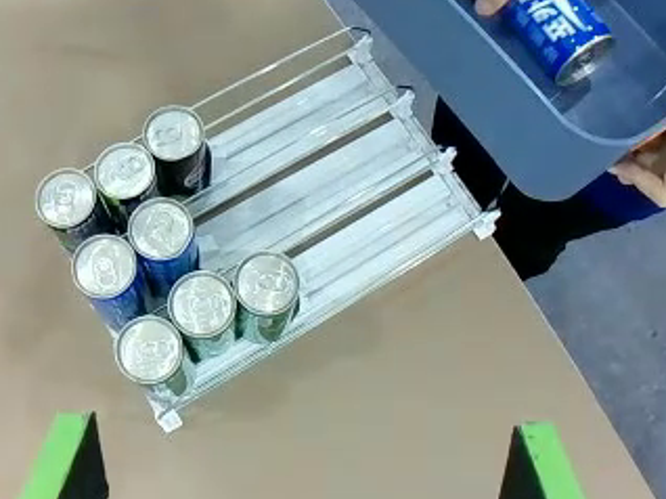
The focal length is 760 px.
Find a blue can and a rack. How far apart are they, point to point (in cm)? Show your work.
Blue can: at (551, 17), depth ≈ 51.5 cm
Rack: at (331, 177), depth ≈ 75.5 cm
Offset across the image ≈ 18.1 cm
Depth offset = 75.5 - 51.5 = 24.0 cm
Total distance = √(offset across the image² + depth offset²) = √(18.1² + 24.0²) = 30.1 cm
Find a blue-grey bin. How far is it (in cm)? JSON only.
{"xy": [551, 135], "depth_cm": 45.4}
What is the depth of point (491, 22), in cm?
54.9
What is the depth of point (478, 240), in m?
0.749
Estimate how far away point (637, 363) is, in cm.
164.7
